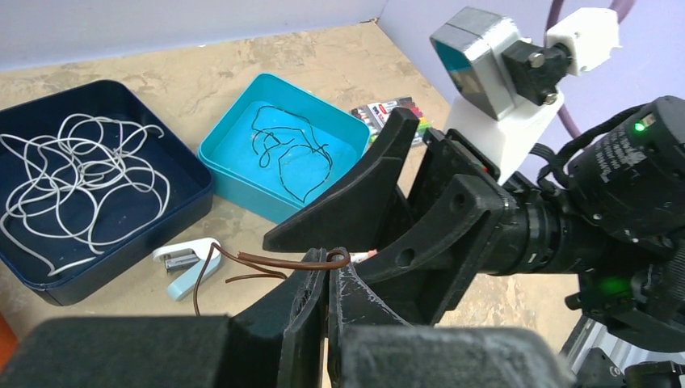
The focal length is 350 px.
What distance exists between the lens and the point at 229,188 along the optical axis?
41.7cm

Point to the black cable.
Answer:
(290, 157)

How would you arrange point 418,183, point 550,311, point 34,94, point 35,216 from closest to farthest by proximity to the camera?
point 418,183
point 35,216
point 34,94
point 550,311

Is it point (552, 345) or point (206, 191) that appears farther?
point (552, 345)

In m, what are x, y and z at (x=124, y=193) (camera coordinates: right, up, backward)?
(-0.253, 0.004, -0.391)

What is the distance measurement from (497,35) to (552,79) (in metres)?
0.028

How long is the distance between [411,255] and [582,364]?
51.7cm

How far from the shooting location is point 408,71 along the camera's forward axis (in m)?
0.738

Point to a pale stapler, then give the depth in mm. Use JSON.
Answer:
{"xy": [185, 263], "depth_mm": 358}

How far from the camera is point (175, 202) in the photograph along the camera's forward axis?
16.05 inches

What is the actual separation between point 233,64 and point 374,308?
0.570 m

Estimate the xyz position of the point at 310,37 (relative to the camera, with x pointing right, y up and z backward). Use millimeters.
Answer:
(-72, 310, -673)

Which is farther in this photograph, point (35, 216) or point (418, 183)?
point (35, 216)

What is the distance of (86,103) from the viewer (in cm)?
39.7

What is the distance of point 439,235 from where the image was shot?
14.5cm

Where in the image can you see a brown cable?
(275, 259)

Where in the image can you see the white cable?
[81,174]

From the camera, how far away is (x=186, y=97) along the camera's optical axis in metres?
0.495

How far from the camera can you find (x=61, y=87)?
0.433 m

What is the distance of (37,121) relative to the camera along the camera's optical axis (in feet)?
1.207

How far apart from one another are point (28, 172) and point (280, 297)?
42.3 cm
